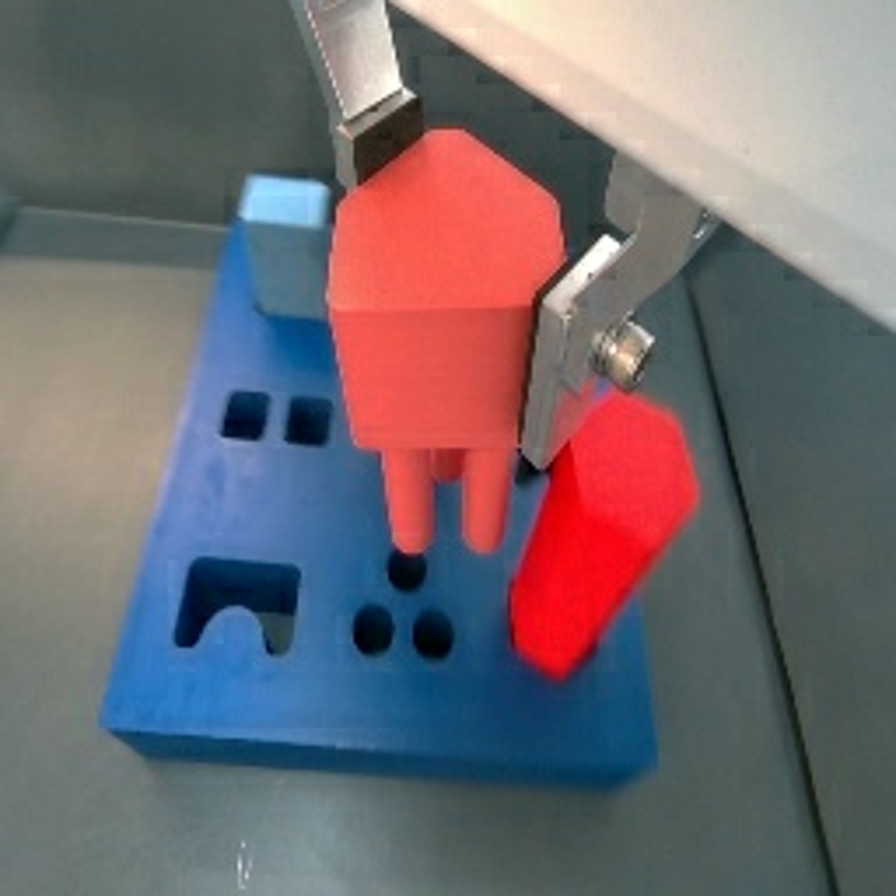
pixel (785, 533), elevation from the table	0.018 m
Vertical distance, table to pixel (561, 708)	0.050 m
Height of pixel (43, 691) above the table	0.000 m
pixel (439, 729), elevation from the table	0.050 m
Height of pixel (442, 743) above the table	0.050 m
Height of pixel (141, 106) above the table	0.063 m
